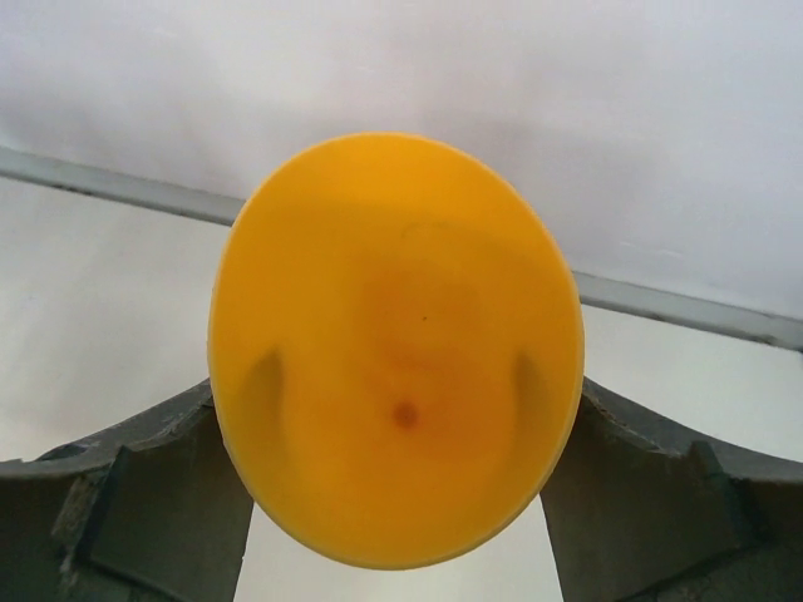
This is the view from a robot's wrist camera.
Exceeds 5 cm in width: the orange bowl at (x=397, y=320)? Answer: Yes.
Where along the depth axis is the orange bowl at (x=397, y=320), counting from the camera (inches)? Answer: 5.6 in.
